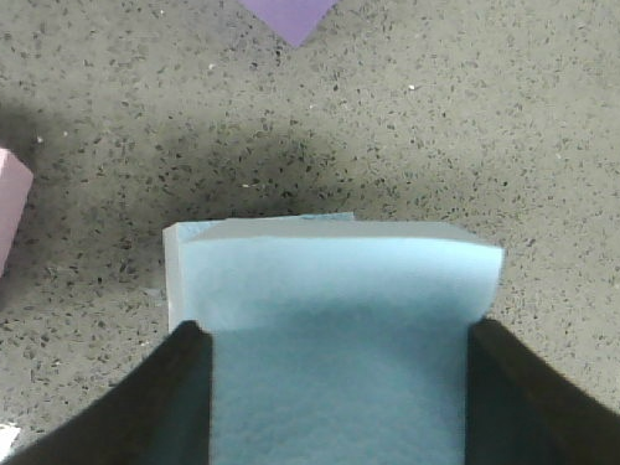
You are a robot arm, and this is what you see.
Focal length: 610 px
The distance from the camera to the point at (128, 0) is 0.25 meters.
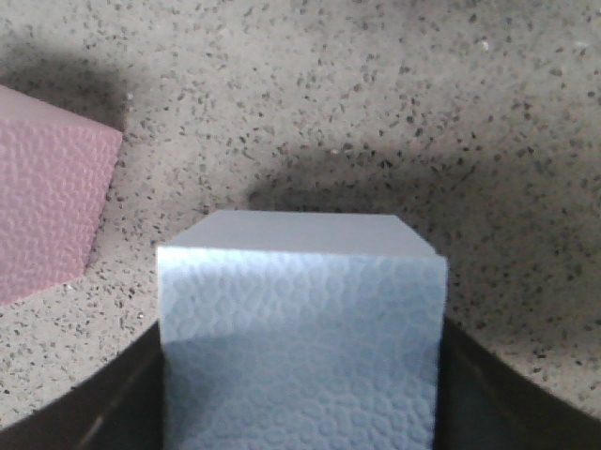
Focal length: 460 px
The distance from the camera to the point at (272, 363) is 0.10 meters.
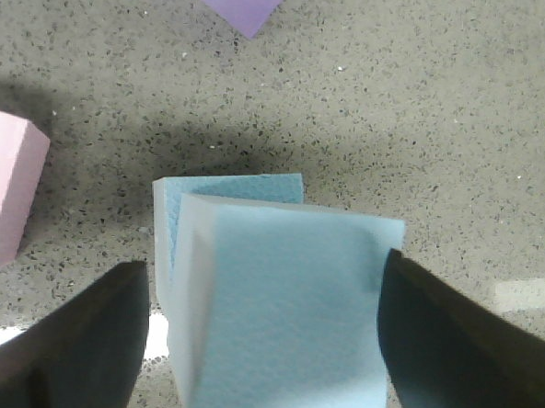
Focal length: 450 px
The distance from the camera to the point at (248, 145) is 0.25 meters.
